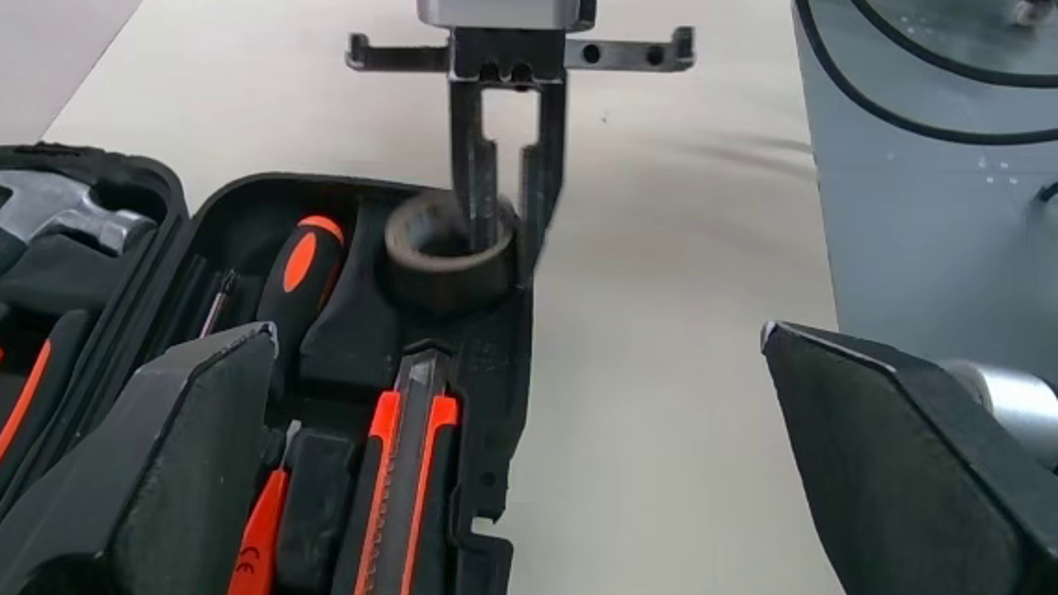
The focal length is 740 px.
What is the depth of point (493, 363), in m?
0.26
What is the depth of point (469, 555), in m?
0.22
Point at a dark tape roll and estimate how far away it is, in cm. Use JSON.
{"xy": [439, 279], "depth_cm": 26.6}
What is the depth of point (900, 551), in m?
0.07
